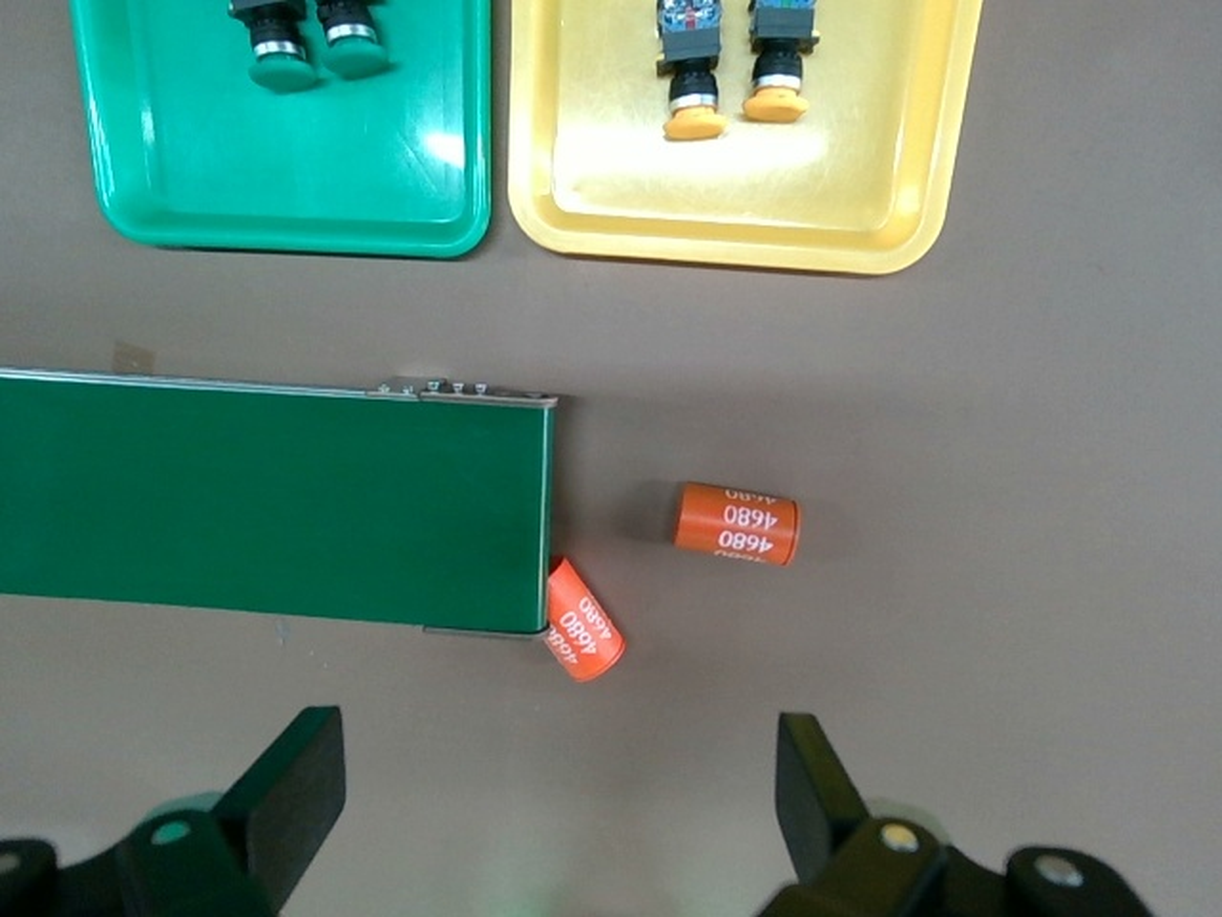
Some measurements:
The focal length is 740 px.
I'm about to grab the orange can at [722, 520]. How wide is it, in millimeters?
44 millimeters
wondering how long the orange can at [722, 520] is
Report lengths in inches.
3.3 inches
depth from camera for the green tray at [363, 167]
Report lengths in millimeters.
476 millimeters
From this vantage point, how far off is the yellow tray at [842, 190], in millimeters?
465 millimeters
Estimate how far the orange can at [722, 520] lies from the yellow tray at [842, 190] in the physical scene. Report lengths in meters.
0.225 meters
